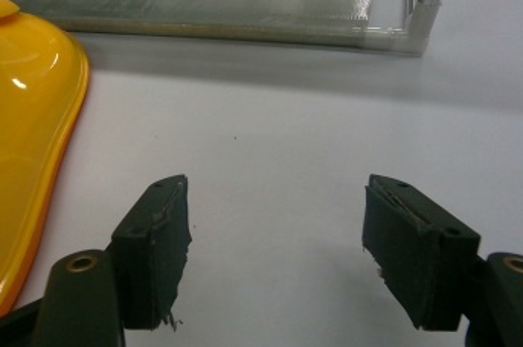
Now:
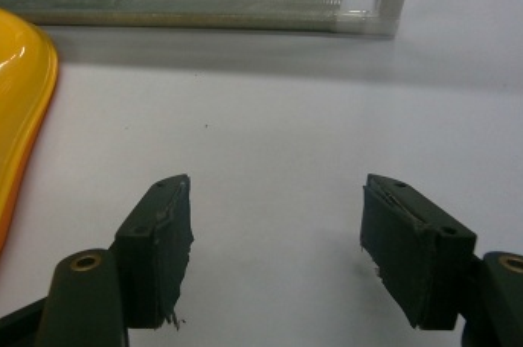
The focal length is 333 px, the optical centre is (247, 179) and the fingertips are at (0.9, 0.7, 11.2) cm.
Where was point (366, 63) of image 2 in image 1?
[394, 80]
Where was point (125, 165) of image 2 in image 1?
[154, 173]
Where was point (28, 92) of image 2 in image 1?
[61, 98]
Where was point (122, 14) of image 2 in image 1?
[152, 24]
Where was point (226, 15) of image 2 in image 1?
[254, 28]
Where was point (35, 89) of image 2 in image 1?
[68, 95]
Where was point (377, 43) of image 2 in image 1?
[405, 60]
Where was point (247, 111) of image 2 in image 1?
[273, 124]
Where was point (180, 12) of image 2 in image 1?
[209, 24]
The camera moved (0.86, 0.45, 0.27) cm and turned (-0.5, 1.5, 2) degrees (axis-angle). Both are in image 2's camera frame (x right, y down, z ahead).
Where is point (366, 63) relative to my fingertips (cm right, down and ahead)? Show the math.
Match in image 1: (394, 80)
Lens distortion: small
With the camera's turn undone = (394, 80) rotated by (0.5, -1.5, -2) degrees = (381, 73)
Shift in x = 381 − 366 = 15 px
Pixels from centre = 381 − 247 = 134 px
Depth = (focal length × move right − pixels from centre × move ahead) / shift = (333 × 0.86 − 134 × 0.27) / 15 = (286.38 − 36.18) / 15 = 250.2 / 15 = 16.7 cm
Right of the camera = (x − centre x) × depth / focal length = (366 − 247) × 16.7 / 333 = 6.0 cm
Down from the camera = (y − centre y) × depth / focal length = (63 − 179) × 16.7 / 333 = -5.8 cm
Offset = (right, down, depth) − fingertips = (6.0, -5.8, 16.7) − (0.9, 0.7, 11.2) = (5.1, -6.5, 5.5) cm
Would the fingertips close on that exact spot? no
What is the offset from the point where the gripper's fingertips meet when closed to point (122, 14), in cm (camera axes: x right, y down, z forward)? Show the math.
Match in image 1: (152, 24)
Lens distortion: small
With the camera's turn undone = (152, 24) rotated by (0.5, -1.5, -2) degrees = (137, 23)
Shift in x = 137 − 122 = 15 px
Pixels from centre = 137 − 247 = -110 px
Depth = (focal length × move right − pixels from centre × move ahead) / shift = (333 × 0.86 − (-110) × 0.27) / 15 = (286.38 − (-29.7)) / 15 = 316.08 / 15 = 21.1 cm
Right of the camera ≈ -8.0 cm
Down from the camera ≈ -10.6 cm
Offset = (right, down, depth) − fingertips = (-8.0, -10.6, 21.1) − (0.9, 0.7, 11.2) = (-8.9, -11.3, 9.9) cm
Would the fingertips close on that exact spot? no
